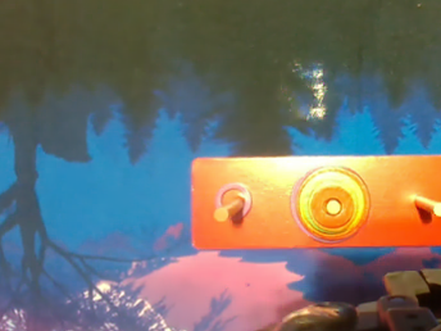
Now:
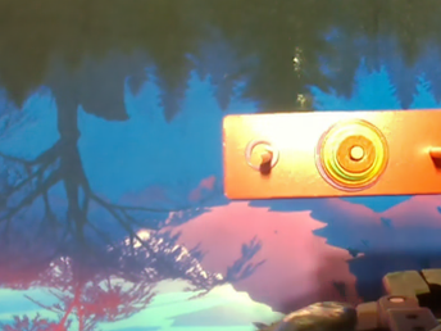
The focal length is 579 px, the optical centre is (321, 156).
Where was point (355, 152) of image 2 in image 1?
[334, 201]
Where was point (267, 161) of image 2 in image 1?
[239, 208]
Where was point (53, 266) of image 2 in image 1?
[5, 319]
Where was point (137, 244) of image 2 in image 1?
[97, 297]
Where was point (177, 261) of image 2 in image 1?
[140, 316]
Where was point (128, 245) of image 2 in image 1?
[87, 298]
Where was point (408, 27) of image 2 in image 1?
[394, 66]
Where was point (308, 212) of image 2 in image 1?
[283, 263]
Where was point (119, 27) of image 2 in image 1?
[83, 61]
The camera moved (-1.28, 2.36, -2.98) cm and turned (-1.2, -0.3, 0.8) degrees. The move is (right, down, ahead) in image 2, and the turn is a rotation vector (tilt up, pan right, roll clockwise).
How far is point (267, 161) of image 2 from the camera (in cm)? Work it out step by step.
In image 1: (239, 208)
Lens distortion: small
With the camera's turn undone = (239, 208) rotated by (1.2, 0.3, -0.8) degrees = (243, 197)
Parallax in y = 197 - 161 = 36 px
Pixels from centre = 197 - 156 = 41 px
Depth = (focal length * move down - pixels from centre * move ahead) / parallax = (579 * 2.36 - 41 * (-2.98)) / 36 = (1366.44 - (-122.18)) / 36 = 1488.62 / 36 = 41.4 cm
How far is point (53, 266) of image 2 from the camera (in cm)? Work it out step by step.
In image 1: (5, 319)
Lens distortion: small
With the camera's turn undone = (5, 319) rotated by (1.2, 0.3, -0.8) degrees = (13, 310)
Parallax in y = 310 - 266 = 44 px
Pixels from centre = 310 - 156 = 154 px
Depth = (focal length * move down - pixels from centre * move ahead) / parallax = (579 * 2.36 - 154 * (-2.98)) / 44 = (1366.44 - (-458.92)) / 44 = 1825.36 / 44 = 41.5 cm
